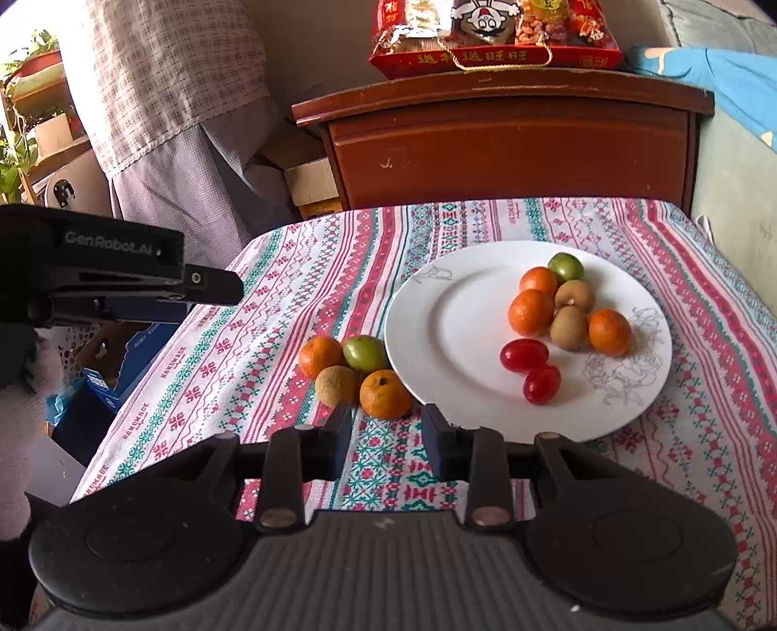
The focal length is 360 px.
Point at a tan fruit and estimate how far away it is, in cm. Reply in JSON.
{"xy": [335, 384], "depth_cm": 22.0}
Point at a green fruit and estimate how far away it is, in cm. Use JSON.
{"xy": [364, 353], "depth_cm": 23.3}
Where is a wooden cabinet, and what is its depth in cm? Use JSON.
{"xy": [510, 145], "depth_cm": 34.1}
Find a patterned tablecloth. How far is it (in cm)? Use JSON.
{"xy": [301, 271], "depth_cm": 38.1}
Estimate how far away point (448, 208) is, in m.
0.38
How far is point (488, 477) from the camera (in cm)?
7.0
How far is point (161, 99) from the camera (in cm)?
41.0
